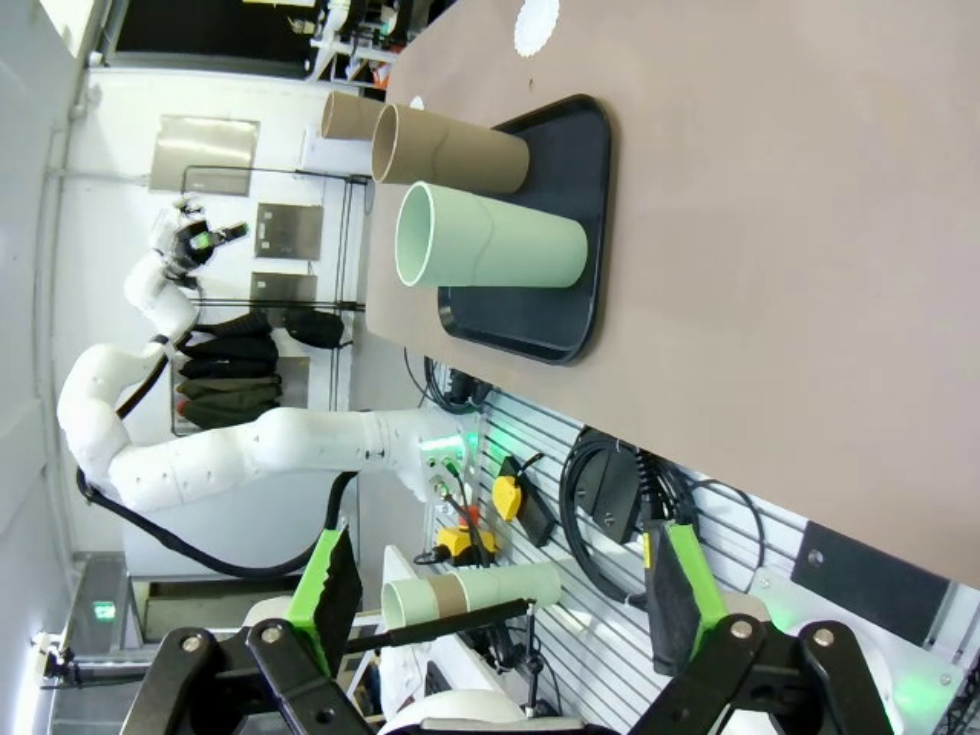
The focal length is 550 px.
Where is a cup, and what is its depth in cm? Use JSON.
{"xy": [457, 238], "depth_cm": 42.0}
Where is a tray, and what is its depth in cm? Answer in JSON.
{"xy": [542, 325], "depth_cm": 56.3}
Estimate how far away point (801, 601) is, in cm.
42.3
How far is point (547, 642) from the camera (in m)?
0.80
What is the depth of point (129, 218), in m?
3.33
